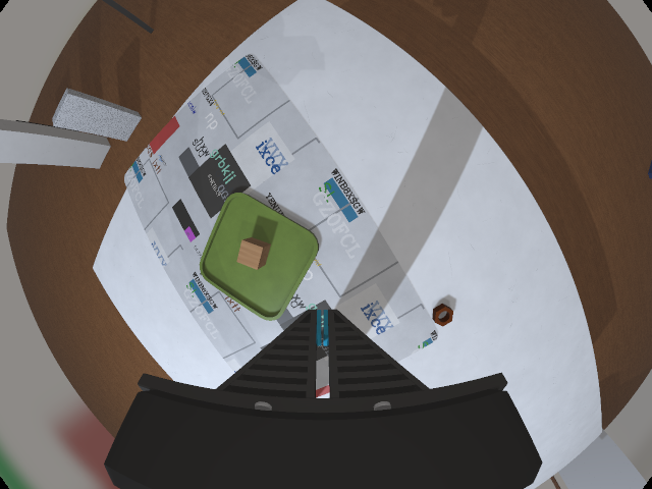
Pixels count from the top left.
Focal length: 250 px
Query: What's the distance to the cube at 254,253 from the camera position?
Result: Around 367 mm.
Query: What's the distance to the point at 90,90 from the camera position?
Result: Around 1210 mm.
Query: What's the distance to the nut at 445,317 from the camera position?
Result: Around 381 mm.
Query: What's the distance to the tray at 281,261 from the camera position?
Result: Around 402 mm.
Query: What's the distance to the point at 392,300 from the camera position?
Result: Around 392 mm.
Query: What's the distance to the point at 155,45 from the camera position?
Result: Around 1094 mm.
